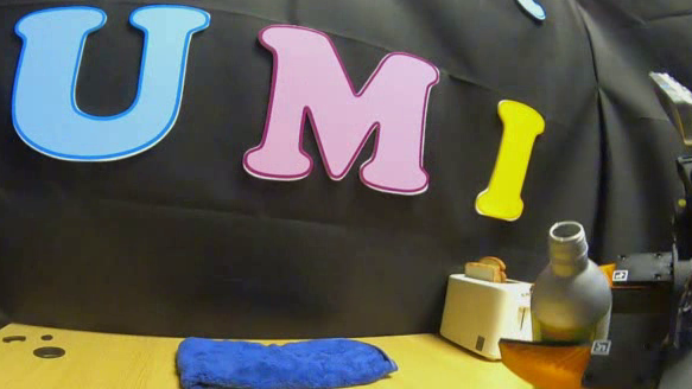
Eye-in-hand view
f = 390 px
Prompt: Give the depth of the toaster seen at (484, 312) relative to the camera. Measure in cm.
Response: 70.2 centimeters

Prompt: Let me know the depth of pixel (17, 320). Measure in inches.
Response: 18.0 inches

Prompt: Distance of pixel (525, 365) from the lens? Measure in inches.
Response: 8.6 inches

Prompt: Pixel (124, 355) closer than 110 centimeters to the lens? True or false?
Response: true

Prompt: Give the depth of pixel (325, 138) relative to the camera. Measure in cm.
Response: 67.4 centimeters

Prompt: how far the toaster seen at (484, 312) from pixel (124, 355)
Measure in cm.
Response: 69.0 centimeters

